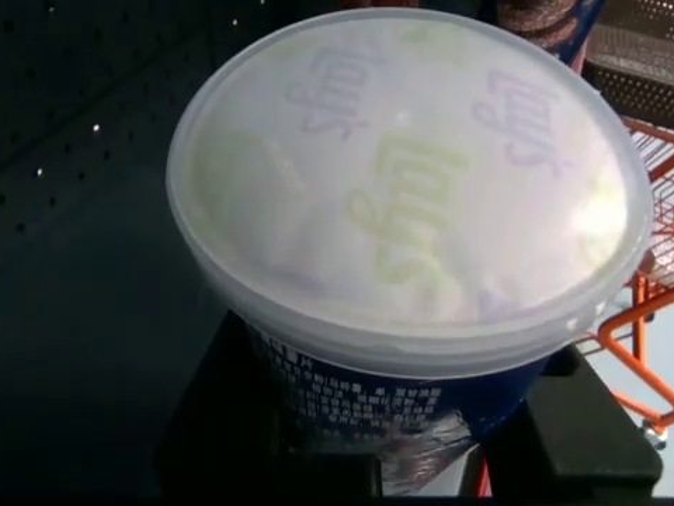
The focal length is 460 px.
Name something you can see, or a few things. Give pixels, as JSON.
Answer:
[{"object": "white lid", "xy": [403, 183]}]

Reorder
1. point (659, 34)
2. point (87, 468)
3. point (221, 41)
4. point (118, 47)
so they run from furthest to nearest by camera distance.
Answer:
1. point (659, 34)
2. point (221, 41)
3. point (118, 47)
4. point (87, 468)

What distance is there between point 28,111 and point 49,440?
16.5cm

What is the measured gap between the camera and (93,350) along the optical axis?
9.06 inches

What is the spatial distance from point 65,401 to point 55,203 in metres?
0.122

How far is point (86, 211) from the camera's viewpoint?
277 mm

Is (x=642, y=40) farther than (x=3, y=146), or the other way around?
(x=642, y=40)

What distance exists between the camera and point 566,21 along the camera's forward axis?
0.782ft

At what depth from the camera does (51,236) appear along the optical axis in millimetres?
261

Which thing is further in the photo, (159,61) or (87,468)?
(159,61)

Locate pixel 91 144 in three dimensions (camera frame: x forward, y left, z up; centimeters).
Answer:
(28.6, 15.2, 6.7)

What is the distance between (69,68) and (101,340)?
0.489ft

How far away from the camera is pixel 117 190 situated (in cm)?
29.1

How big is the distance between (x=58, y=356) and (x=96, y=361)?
1.8 cm

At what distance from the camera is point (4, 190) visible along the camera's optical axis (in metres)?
0.243

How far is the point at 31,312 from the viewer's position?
23.2 cm

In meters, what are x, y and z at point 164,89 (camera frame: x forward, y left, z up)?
(0.329, 0.122, 0.116)

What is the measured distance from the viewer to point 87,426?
0.211 meters
